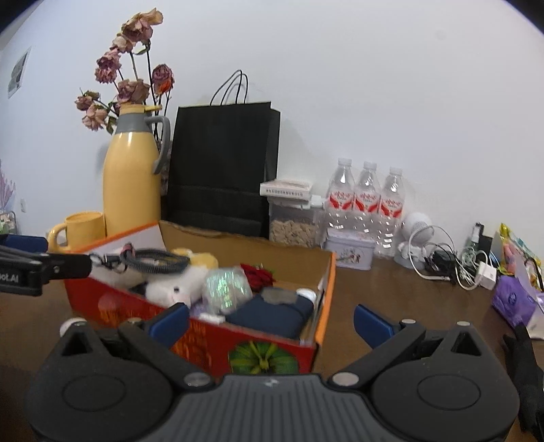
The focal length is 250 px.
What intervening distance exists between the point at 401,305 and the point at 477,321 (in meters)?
0.156

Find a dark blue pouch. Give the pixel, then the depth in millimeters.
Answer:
[272, 310], 262 millimeters

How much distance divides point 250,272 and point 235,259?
76 millimetres

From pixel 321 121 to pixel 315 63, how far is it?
16.7 centimetres

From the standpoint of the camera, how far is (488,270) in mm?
451

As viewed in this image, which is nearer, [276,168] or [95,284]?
[95,284]

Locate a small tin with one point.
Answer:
(350, 253)

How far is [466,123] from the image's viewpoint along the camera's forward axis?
1.524 feet

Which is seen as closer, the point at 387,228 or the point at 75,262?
the point at 75,262

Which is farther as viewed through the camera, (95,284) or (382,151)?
(382,151)

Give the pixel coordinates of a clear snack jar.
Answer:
(292,224)

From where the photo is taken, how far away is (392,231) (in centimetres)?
56.0

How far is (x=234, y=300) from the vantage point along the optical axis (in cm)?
27.5

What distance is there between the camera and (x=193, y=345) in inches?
7.88

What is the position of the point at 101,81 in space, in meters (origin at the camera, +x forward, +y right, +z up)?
(0.466, -0.473, 0.451)

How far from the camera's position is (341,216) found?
0.572 metres

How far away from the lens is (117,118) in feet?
1.715

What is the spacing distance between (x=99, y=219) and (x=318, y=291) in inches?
17.84

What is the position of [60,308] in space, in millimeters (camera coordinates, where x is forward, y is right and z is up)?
(252, -298, -89)

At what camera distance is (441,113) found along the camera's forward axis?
1.572 feet

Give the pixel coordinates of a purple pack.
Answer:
(513, 298)
